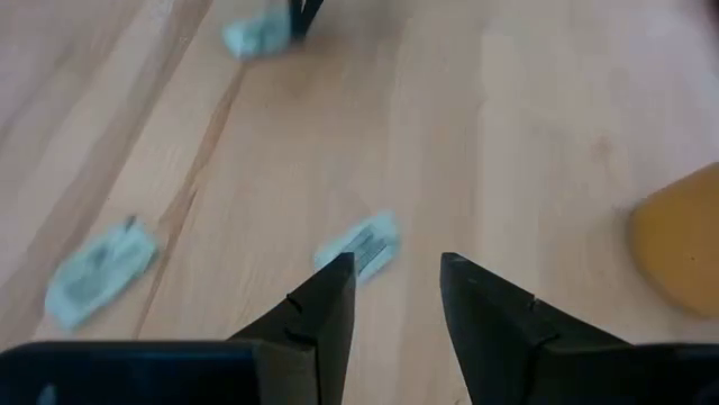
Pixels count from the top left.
Which would the camera see as farther away: the spot at pixel <380, 169> or the spot at pixel <411, 59>? Reply in plain English.
=> The spot at pixel <411, 59>, it's more distant.
Is the spot at pixel <199, 288> nearer the camera than the spot at pixel <315, 332>, or is it the reverse? Reply in plain English.
=> the spot at pixel <315, 332>
Q: distance between the spot at pixel <315, 332> and the spot at pixel <411, 59>? A rough figure will do. Reply in plain English.
=> It comes to 29 cm.
Where along the depth axis is the spot at pixel <128, 129>, counting from the camera? A rough figure will do. Reply in plain English.
=> The spot at pixel <128, 129> sits about 23 cm away.
What depth does the camera see the spot at pixel <10, 117> at? A rough figure will do. Reply in plain English.
=> 22 cm.
